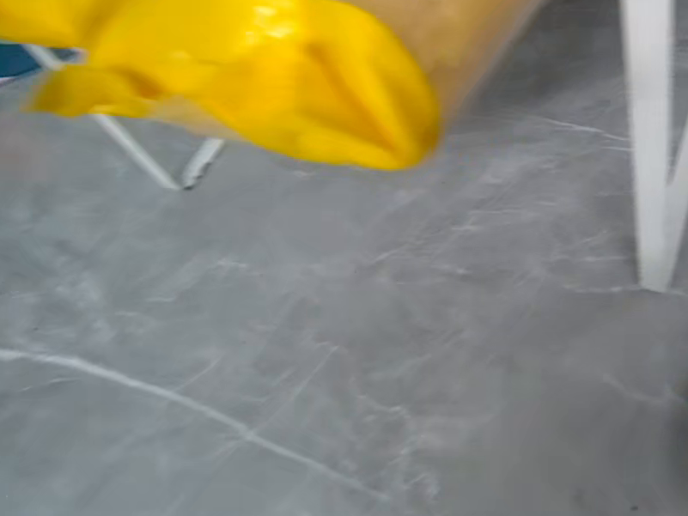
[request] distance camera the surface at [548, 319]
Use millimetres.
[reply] 250
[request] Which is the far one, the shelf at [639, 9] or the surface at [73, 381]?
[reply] surface at [73, 381]
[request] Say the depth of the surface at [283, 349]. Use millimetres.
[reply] 307
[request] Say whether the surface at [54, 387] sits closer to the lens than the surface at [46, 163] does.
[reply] Yes.
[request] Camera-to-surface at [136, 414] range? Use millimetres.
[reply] 324
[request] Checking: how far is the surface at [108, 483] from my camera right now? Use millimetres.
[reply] 311
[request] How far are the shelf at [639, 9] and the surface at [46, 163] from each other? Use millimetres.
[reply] 417
